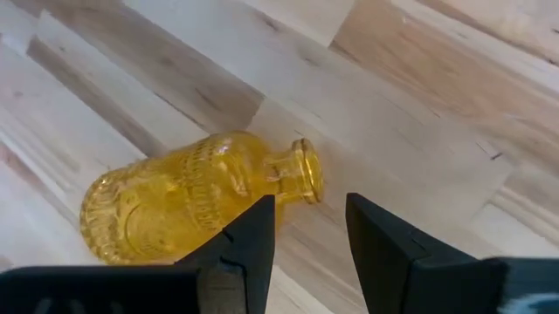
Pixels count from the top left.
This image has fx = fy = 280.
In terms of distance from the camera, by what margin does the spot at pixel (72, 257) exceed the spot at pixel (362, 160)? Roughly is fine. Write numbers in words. eight centimetres
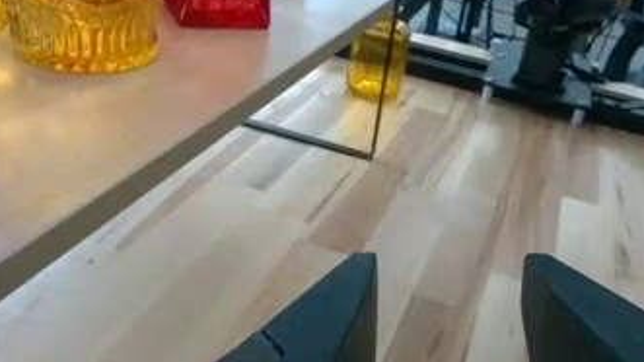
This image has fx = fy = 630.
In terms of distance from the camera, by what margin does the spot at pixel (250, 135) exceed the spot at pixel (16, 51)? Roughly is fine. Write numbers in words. twenty-nine centimetres
